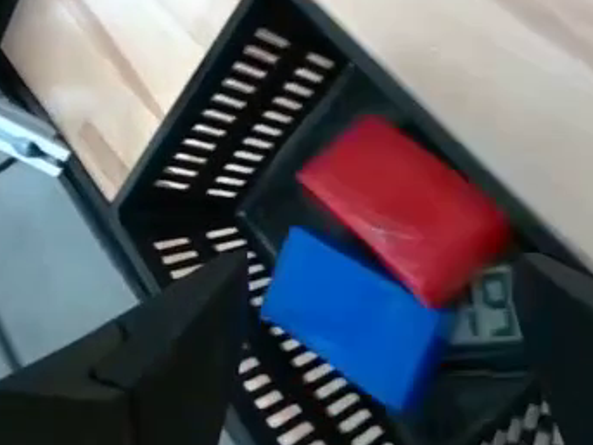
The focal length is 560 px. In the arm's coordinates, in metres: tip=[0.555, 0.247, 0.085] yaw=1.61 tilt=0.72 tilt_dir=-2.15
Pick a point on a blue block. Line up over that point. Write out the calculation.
Blue block: pixel (357, 319)
Going straight down, the gripper lands at: (498, 251)
Error right in the image ≈ -0.045 m
Error up in the image ≈ -0.024 m
Image right, in the arm's axes = (cos(yaw), sin(yaw)) = (cos(1.61), sin(1.61)) = (-0.039, 0.999)
Image up, in the arm's axes = (-sin(yaw), cos(yaw)) = (-0.999, -0.039)
Move = error right × image right + error up × image up = -0.045 × (-0.039, 0.999) + (-0.024) × (-0.999, -0.039) = (0.026, -0.044) m
Target = tip + move = (0.555, 0.247) + (0.026, -0.044) = (0.581, 0.203) m
Length of the move = √(0.026² + (-0.044)²) = 0.051 m
Lined up to begin with (within 0.02 m)? 0.051 ≥ 0.02, so no
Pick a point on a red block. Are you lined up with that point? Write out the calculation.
Red block: pixel (401, 212)
Going straight down, the gripper lands at: (498, 251)
Error right in the image ≈ -0.027 m
Error up in the image ≈ 0.011 m
Image right, in the arm's axes = (cos(yaw), sin(yaw)) = (cos(1.61), sin(1.61)) = (-0.039, 0.999)
Image up, in the arm's axes = (-sin(yaw), cos(yaw)) = (-0.999, -0.039)
Move = error right × image right + error up × image up = -0.027 × (-0.039, 0.999) + 0.011 × (-0.999, -0.039) = (-0.010, -0.027) m
Target = tip + move = (0.555, 0.247) + (-0.010, -0.027) = (0.545, 0.220) m
Length of the move = √((-0.010)² + (-0.027)²) = 0.029 m
Lined up (within 0.02 m)? 0.029 ≥ 0.02, so no
